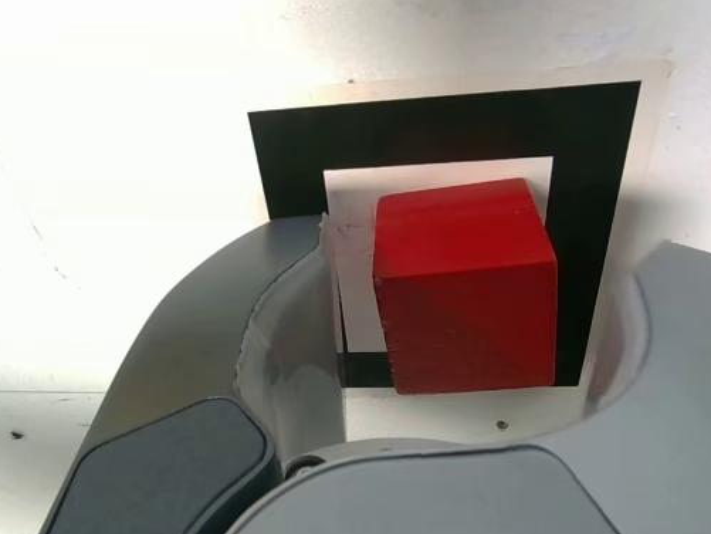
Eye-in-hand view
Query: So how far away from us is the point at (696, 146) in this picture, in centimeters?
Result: Around 14.4 centimeters
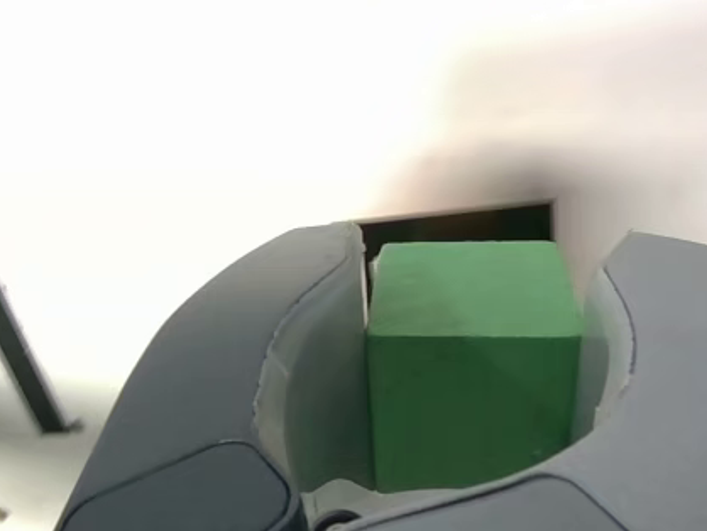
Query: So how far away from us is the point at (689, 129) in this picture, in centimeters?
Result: Around 25.7 centimeters
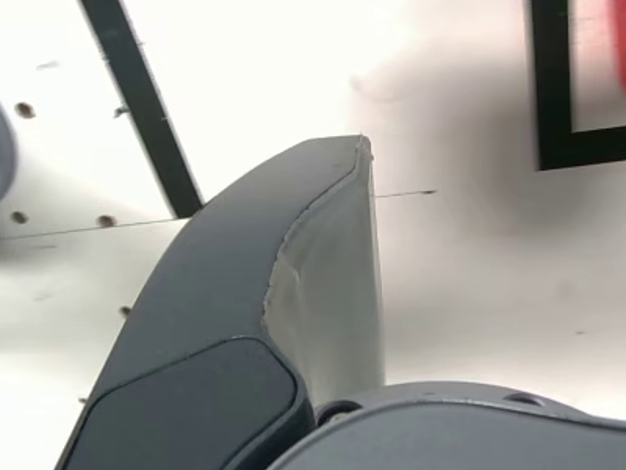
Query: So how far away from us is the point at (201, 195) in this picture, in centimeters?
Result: Around 32.3 centimeters
